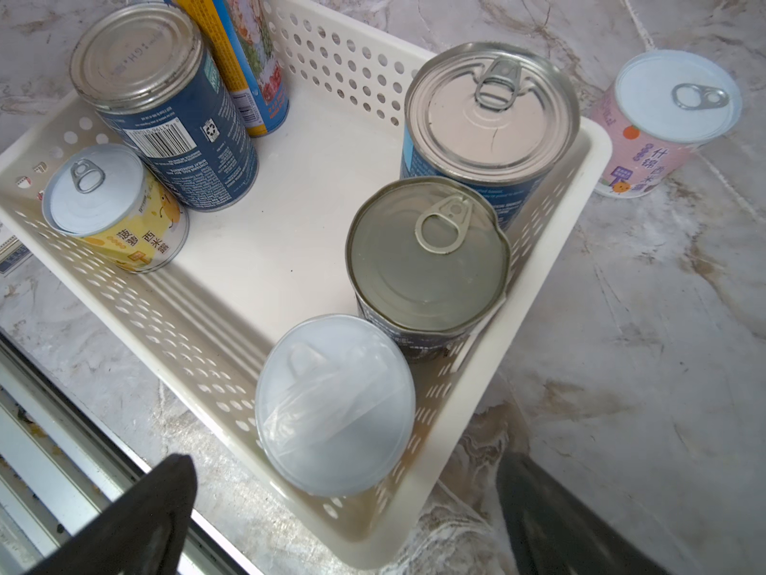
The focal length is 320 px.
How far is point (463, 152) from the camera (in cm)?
16.1
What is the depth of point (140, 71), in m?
0.199
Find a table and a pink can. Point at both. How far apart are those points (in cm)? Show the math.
Table: pixel (642, 348), depth ~ 22.6 cm
Pink can: pixel (652, 135), depth ~ 21.2 cm
Difference across the image ~ 13.3 cm
Depth difference = 22.6 - 21.2 = 1.4 cm
Distance = sqrt(difference across the image**2 + depth difference**2) = sqrt(13.3**2 + 1.4**2) = 13.4 cm
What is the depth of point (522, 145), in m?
0.160
